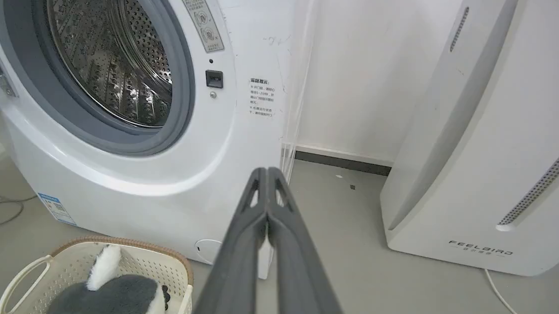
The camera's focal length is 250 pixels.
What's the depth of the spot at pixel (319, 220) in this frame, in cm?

Maybe 77.1 centimeters.

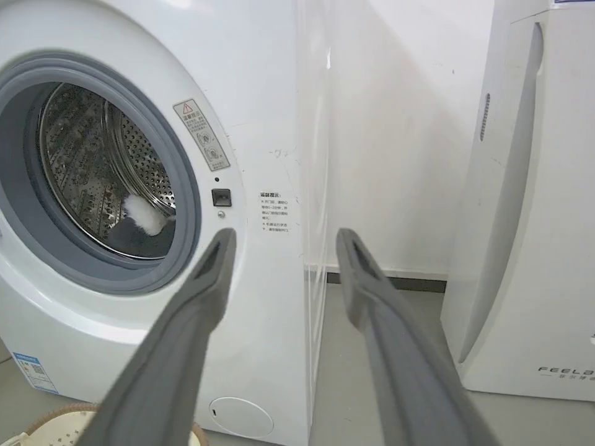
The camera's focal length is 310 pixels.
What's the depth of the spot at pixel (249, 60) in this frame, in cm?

Maybe 27.8 centimeters.

